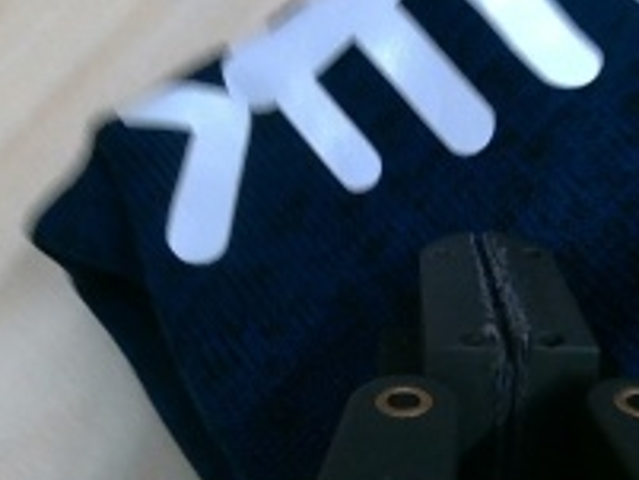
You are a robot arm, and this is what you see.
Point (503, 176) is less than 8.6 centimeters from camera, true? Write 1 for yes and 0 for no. 0
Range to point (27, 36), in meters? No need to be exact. around 0.18 meters
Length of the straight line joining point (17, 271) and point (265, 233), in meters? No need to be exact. around 0.06 meters
